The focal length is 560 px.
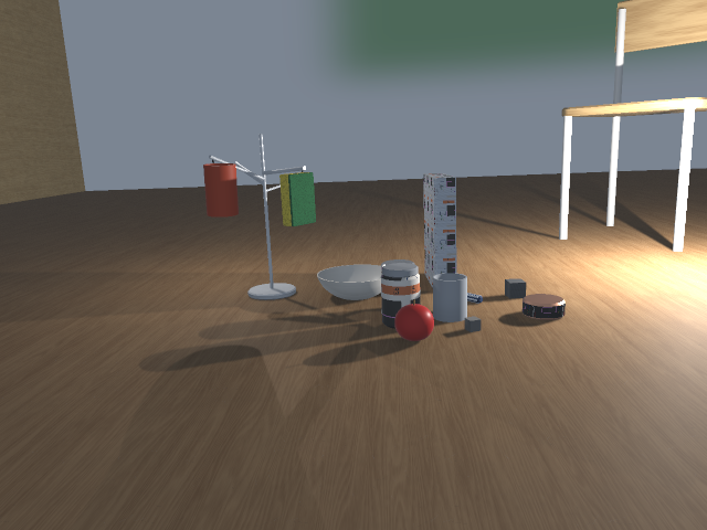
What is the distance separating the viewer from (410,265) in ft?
3.696

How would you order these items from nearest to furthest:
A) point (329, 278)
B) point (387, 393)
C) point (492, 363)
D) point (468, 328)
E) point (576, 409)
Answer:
1. point (576, 409)
2. point (387, 393)
3. point (492, 363)
4. point (468, 328)
5. point (329, 278)

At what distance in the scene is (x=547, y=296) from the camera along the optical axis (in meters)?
1.175

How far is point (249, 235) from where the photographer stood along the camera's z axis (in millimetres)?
2391

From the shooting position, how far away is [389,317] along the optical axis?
1113 mm

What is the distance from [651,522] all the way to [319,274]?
953 millimetres

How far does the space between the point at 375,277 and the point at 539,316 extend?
447 mm

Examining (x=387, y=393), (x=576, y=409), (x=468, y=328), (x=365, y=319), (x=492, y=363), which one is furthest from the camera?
(x=365, y=319)

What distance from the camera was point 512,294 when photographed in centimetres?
128.9

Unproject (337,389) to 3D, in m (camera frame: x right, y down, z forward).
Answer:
(-0.025, 0.191, 0.852)

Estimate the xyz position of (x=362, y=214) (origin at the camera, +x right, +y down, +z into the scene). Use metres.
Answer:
(0.050, -0.266, 2.943)

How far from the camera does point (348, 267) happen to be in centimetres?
145.2

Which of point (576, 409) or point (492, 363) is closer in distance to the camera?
point (576, 409)

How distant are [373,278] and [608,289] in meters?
0.568

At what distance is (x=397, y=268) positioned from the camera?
1102 millimetres

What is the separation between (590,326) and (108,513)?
89.0 centimetres

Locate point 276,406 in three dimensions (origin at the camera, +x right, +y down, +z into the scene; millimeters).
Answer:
(-111, 205, 802)

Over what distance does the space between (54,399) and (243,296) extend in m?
0.595

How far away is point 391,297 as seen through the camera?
110.0 cm

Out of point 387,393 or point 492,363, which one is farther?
point 492,363

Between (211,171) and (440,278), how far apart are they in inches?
21.25

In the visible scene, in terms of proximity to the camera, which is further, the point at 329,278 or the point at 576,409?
the point at 329,278

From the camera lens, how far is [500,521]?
54.2cm
